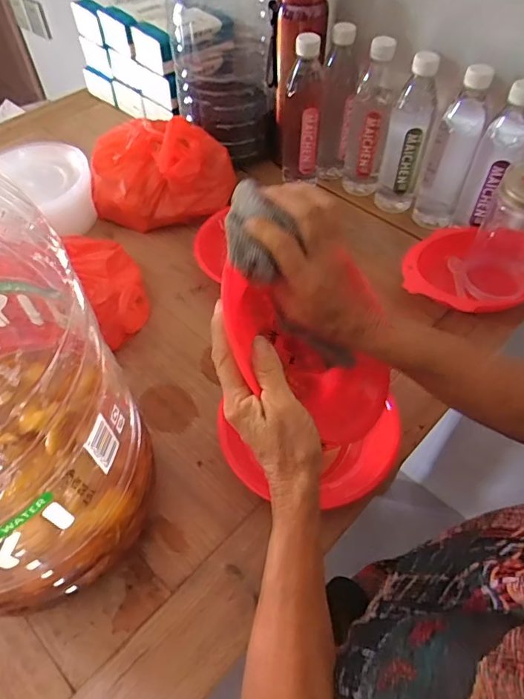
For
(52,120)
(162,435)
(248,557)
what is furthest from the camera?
(52,120)

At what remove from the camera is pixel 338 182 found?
82.6cm

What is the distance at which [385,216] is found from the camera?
2.556 ft

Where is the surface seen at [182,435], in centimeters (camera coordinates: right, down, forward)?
(-9.1, 9.9, 55.9)

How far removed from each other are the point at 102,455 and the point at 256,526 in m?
0.21

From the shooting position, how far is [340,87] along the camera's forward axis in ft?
2.33

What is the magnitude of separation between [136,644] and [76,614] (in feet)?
0.21

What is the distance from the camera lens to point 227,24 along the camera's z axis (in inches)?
31.02

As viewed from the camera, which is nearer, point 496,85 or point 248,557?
point 248,557

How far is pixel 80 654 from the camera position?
436 mm

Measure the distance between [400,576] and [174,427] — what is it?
0.29 meters

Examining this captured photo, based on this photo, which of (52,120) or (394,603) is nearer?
(394,603)

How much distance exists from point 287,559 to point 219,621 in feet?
0.58

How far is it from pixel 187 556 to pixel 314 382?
221 mm

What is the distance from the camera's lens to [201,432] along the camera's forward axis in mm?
561

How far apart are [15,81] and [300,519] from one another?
1.77 metres

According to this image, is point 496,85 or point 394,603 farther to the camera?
point 496,85

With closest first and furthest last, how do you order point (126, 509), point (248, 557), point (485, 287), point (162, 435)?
1. point (126, 509)
2. point (248, 557)
3. point (162, 435)
4. point (485, 287)

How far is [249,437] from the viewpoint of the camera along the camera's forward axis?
0.34 metres

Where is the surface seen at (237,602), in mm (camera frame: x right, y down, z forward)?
(-23, 239, 459)

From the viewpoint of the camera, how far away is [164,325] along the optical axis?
64.5 centimetres

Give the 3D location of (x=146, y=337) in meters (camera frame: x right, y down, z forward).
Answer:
(-0.150, -0.015, 0.631)

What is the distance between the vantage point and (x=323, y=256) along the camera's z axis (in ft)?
1.23
